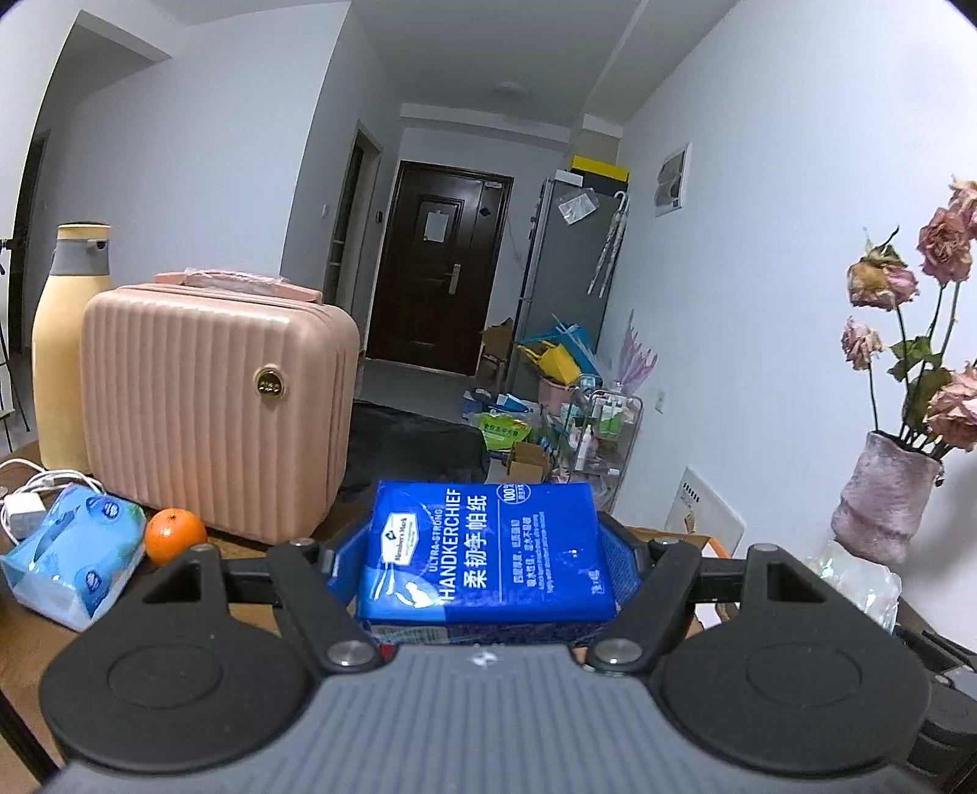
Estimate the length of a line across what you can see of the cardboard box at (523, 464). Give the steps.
Physical span ≈ 19.4 cm
Edge pixels: (508, 461), (548, 469)
Span in pixels = sqrt((548 - 508)^2 + (469 - 461)^2) = 41 px
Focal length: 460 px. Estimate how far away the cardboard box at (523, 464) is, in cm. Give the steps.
Depth = focal length * physical span / span in pixels = 460 * 19.4 / 41 = 217.7 cm
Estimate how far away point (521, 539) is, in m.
0.13
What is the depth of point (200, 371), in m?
0.34
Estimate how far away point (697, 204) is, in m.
1.62
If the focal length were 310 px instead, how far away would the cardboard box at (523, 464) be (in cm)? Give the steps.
Depth = focal length * physical span / span in pixels = 310 * 19.4 / 41 = 146.7 cm
